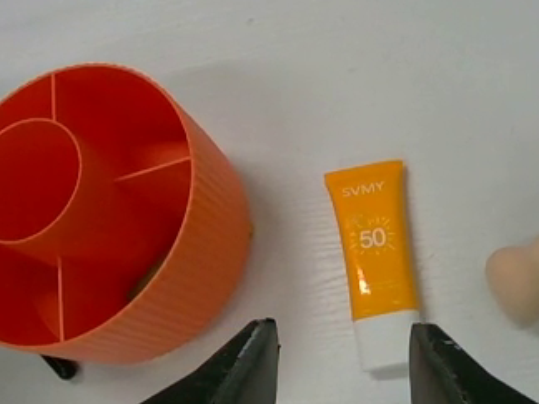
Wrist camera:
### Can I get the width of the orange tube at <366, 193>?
roughly 0.034 meters

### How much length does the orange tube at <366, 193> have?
roughly 0.113 meters

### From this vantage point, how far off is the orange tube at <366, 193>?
roughly 0.363 meters

